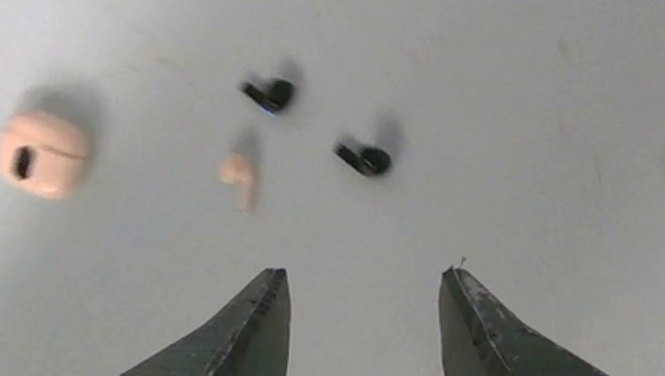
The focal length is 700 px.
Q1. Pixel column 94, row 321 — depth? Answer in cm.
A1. 40.1 cm

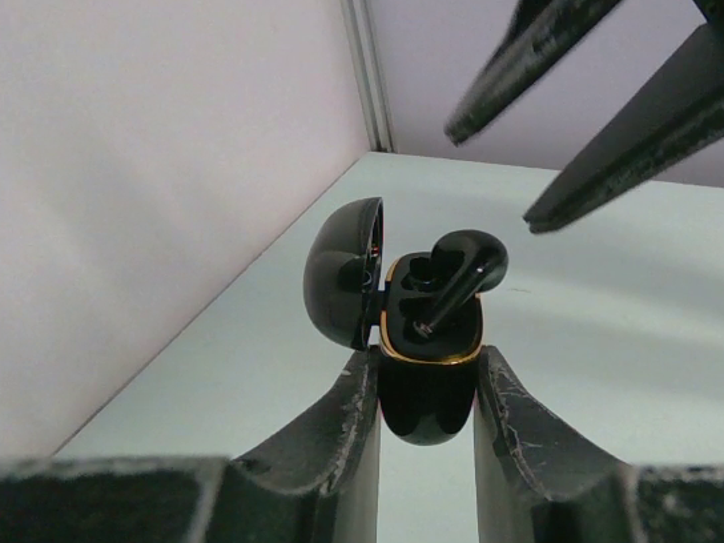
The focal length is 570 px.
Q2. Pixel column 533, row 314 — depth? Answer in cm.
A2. 53.7 cm

